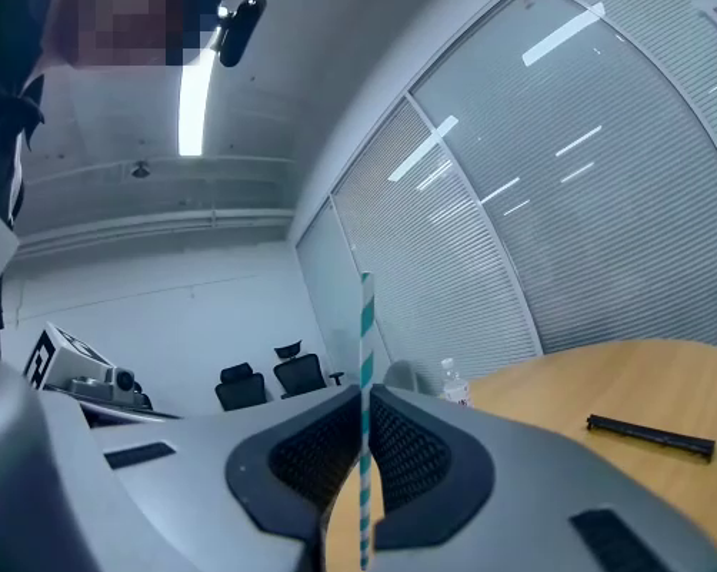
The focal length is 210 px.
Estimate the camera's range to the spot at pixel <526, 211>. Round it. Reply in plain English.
In camera coordinates, the spot at pixel <526, 211> has a depth of 31 inches.
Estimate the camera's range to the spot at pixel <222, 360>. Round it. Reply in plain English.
In camera coordinates, the spot at pixel <222, 360> has a depth of 86 inches.
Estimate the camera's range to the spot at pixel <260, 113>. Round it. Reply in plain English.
In camera coordinates, the spot at pixel <260, 113> has a depth of 72 inches.
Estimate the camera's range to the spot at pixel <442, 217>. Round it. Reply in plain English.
In camera coordinates, the spot at pixel <442, 217> has a depth of 45 inches.
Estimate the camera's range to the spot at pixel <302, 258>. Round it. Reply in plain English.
In camera coordinates, the spot at pixel <302, 258> has a depth of 109 inches.
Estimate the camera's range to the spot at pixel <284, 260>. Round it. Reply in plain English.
In camera coordinates, the spot at pixel <284, 260> has a depth of 113 inches.
